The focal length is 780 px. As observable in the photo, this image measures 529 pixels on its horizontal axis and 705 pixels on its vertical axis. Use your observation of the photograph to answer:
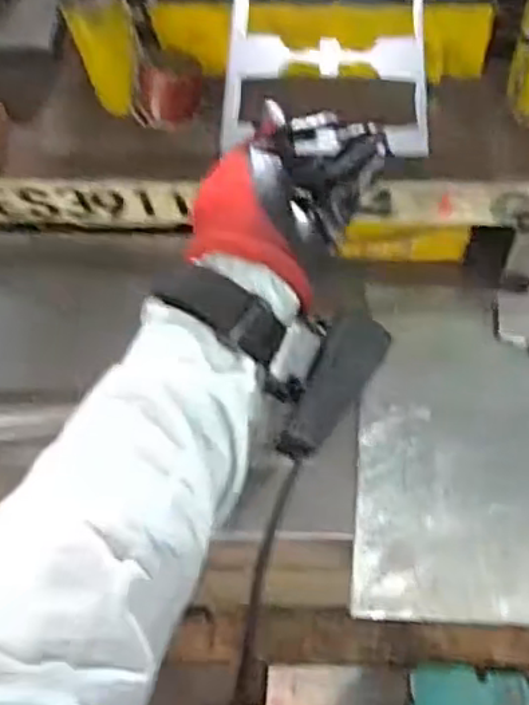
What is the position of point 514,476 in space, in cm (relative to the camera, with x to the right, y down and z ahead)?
(18.9, 9.3, 57.1)

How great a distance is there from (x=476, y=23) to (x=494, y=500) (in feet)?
1.130

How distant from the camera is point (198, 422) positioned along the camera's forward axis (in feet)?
1.076

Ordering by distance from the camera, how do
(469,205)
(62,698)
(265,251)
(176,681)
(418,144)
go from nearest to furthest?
(62,698) < (265,251) < (418,144) < (469,205) < (176,681)

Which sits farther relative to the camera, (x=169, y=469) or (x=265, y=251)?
(x=265, y=251)

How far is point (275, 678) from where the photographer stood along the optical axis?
50.64 inches

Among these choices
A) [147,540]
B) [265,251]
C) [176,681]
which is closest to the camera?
[147,540]

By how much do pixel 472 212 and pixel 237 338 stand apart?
28.0 centimetres

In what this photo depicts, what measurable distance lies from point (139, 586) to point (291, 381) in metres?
0.103

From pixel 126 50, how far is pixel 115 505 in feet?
1.115

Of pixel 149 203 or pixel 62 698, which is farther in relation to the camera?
pixel 149 203

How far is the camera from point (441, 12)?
522 millimetres

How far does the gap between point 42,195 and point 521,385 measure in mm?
386

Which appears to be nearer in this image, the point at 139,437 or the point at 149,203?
the point at 139,437

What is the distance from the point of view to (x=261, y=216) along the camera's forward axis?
38.1cm

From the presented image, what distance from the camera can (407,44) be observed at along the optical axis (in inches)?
18.44

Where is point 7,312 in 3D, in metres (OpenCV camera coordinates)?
(-0.183, -0.029, 0.584)

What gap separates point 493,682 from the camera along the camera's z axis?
1.154 meters

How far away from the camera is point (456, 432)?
58.4 cm

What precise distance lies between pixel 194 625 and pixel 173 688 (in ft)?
0.314

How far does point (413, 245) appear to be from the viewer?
0.612m

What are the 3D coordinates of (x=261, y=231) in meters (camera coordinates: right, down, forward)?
(-0.001, -0.059, 0.377)

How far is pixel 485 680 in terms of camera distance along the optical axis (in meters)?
1.153
